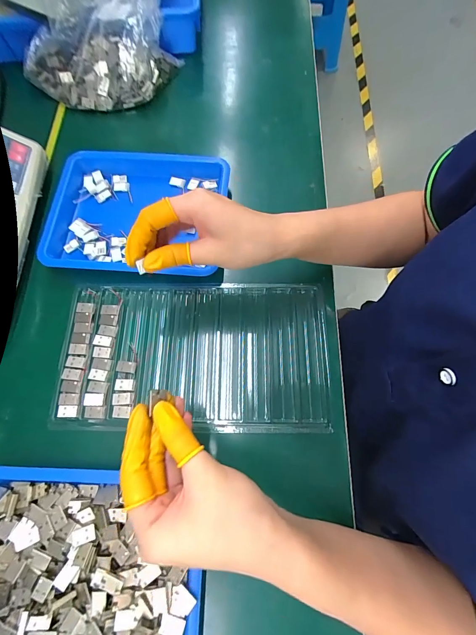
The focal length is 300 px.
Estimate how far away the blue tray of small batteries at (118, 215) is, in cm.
38.6
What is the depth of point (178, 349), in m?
0.327
